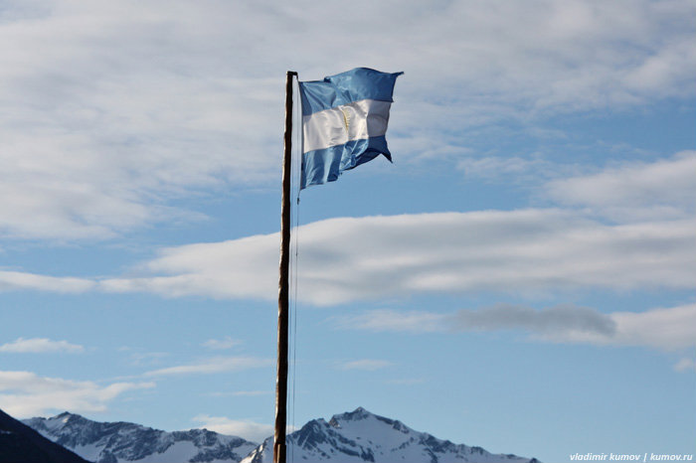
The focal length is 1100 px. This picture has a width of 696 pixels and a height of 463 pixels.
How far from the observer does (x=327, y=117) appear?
93.0ft

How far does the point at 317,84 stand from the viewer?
28.6 metres

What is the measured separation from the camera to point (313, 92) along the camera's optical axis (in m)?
28.5

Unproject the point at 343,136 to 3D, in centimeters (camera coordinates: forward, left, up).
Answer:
(2820, 11, 243)

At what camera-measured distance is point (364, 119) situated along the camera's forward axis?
1110 inches

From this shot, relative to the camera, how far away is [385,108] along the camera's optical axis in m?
28.3

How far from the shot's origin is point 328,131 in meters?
28.3

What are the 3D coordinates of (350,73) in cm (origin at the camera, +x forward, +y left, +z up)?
(2855, -6, 412)

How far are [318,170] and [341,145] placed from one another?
0.90 m

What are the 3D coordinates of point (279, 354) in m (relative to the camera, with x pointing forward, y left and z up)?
(25.00, 1.55, -2.79)

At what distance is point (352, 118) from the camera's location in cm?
2827

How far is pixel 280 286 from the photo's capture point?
2550 cm

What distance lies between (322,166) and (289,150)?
1.23 m

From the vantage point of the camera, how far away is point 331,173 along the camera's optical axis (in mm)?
27875

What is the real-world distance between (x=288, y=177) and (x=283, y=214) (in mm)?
1120
